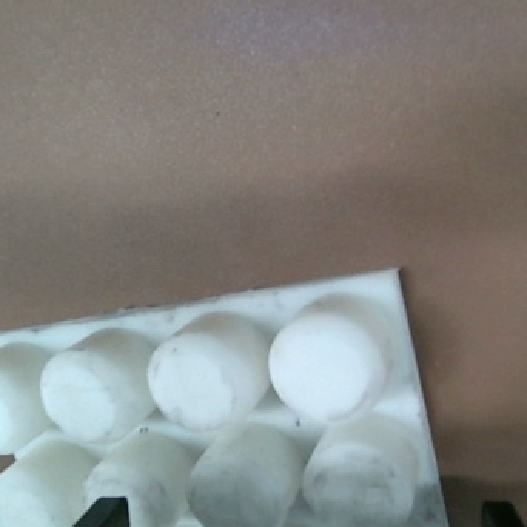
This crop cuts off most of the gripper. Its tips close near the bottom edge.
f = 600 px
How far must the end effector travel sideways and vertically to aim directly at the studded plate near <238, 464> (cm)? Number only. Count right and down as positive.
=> [-1.8, -1.9]
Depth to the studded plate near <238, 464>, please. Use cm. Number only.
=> 15.0
